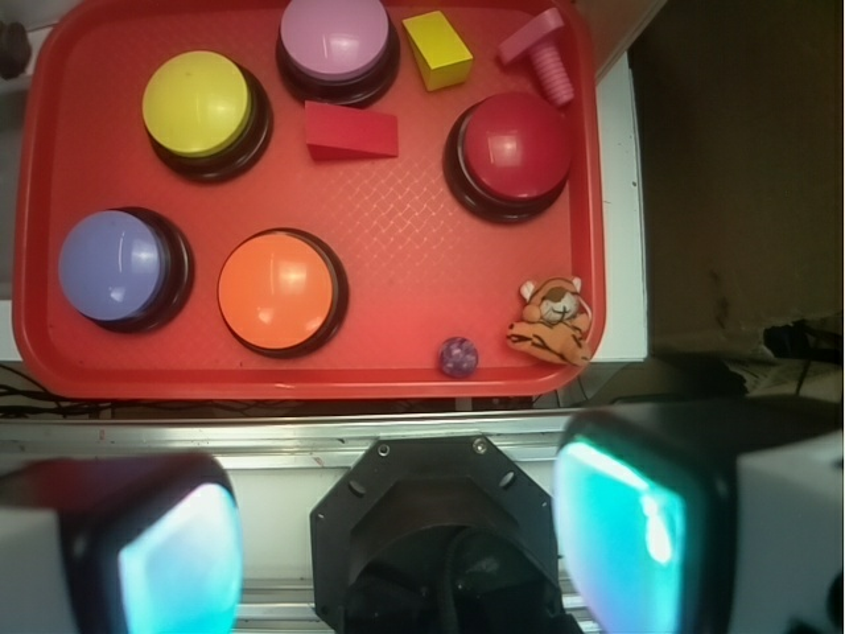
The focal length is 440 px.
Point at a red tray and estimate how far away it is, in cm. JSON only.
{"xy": [398, 210], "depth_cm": 30.8}
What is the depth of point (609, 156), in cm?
31.8
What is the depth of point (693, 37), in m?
0.28
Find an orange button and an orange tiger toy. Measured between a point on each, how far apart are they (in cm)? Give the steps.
Orange button: at (276, 291), depth ≈ 27.3 cm
Orange tiger toy: at (551, 321), depth ≈ 28.4 cm
Offset in the image plane ≈ 17.7 cm
Depth offset = 28.4 - 27.3 = 1.1 cm
Distance = √(offset in the image plane² + depth offset²) = √(17.7² + 1.1²) = 17.7 cm
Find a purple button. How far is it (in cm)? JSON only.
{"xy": [114, 266], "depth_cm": 26.9}
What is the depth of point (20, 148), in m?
0.29
